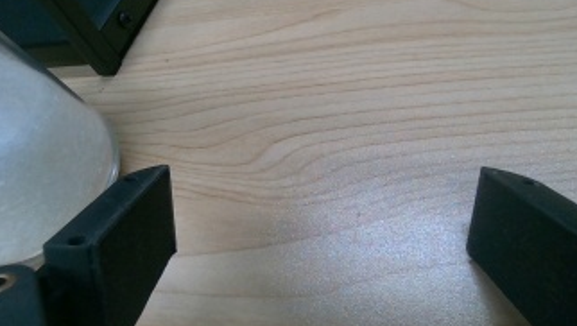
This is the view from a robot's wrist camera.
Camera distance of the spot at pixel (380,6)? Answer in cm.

approx. 19.3 cm

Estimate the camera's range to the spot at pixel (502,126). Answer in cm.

approx. 14.2 cm

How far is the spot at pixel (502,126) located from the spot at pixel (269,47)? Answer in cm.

approx. 11.2 cm

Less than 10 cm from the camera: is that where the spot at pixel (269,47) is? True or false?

false

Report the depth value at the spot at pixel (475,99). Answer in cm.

approx. 15.1 cm

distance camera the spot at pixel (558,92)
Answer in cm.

approx. 14.4 cm

